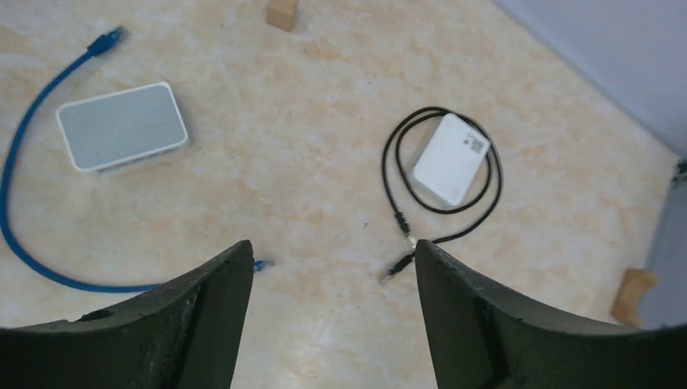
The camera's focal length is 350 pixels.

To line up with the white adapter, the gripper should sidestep right.
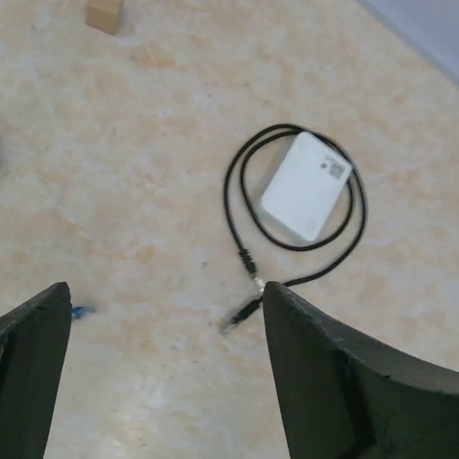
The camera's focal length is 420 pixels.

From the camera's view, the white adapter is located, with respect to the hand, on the right.
